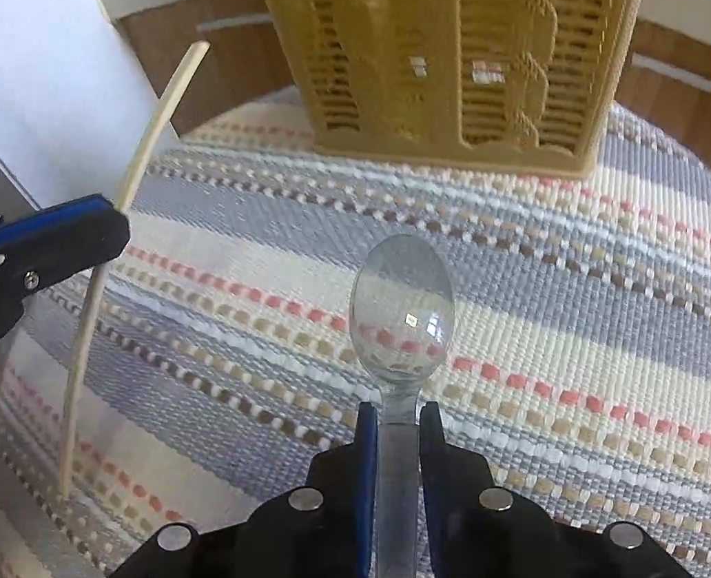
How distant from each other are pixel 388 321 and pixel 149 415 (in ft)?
0.498

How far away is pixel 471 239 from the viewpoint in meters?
0.216

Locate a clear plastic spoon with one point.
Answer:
[401, 308]

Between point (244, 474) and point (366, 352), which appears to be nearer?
point (366, 352)

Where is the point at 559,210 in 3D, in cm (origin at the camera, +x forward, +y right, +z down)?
(21.5, 11.2, -4.6)

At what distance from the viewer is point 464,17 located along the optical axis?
0.158m

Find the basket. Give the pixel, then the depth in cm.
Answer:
(448, 40), 17.1 cm

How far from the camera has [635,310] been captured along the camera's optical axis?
7.03 inches

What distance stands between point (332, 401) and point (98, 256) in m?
0.118

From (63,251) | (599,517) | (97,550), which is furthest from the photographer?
(97,550)

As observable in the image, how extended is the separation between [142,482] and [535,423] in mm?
196

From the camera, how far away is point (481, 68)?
180mm

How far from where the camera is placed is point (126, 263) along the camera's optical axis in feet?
0.859

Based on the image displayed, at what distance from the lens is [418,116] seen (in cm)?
21.9

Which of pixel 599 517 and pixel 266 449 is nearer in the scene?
pixel 599 517

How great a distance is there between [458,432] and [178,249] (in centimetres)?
20.0

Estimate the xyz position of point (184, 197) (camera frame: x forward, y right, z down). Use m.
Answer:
(0.280, -0.122, -0.066)

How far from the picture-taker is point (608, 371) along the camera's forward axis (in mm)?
167

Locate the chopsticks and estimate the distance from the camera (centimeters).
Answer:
[87, 316], 13.2 centimeters

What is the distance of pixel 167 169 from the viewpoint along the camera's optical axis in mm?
302

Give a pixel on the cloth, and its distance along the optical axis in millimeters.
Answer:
[641, 308], 177 millimeters
